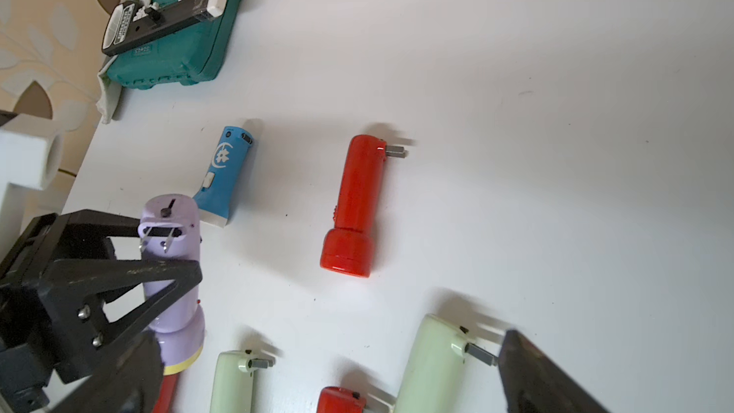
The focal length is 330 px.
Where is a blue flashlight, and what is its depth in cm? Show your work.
Position in the image: (224, 173)
Endpoints: (207, 221), (237, 127)
Size in the image = √((237 - 207)² + (221 - 127)²) = 99 px
Actual size ≈ 11.2 cm
Depth = focal length × actual size / size in the image = 330 × 11.2 / 99 = 37.3 cm
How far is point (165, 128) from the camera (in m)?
0.532
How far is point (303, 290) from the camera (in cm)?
32.9
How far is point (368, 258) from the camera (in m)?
0.289
